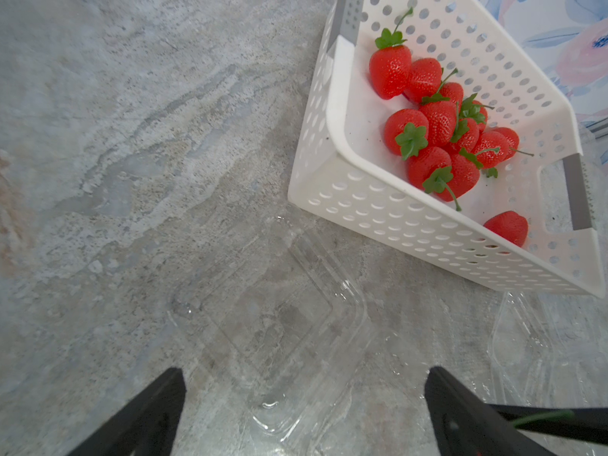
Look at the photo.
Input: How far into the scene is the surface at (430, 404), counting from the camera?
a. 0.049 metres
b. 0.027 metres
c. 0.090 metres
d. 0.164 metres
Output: c.
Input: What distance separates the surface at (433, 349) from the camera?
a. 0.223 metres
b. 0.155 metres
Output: a.
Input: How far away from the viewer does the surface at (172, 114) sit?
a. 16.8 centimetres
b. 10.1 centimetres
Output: a.
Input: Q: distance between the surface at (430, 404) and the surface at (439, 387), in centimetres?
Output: 1.1 centimetres
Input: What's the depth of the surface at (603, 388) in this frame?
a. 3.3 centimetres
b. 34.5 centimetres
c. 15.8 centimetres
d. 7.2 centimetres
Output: b.
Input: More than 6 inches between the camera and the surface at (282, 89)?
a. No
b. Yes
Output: b.
